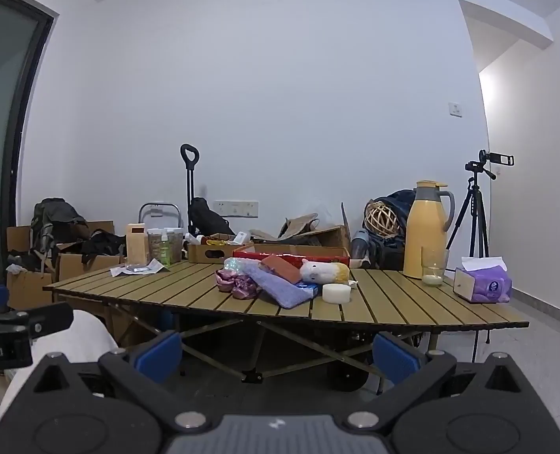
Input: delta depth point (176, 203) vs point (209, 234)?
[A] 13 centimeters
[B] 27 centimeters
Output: B
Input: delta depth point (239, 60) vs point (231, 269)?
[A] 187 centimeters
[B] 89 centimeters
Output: B
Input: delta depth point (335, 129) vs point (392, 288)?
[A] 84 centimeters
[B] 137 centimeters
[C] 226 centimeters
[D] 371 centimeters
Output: A
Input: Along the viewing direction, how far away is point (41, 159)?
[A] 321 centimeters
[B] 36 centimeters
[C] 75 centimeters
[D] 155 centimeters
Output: D
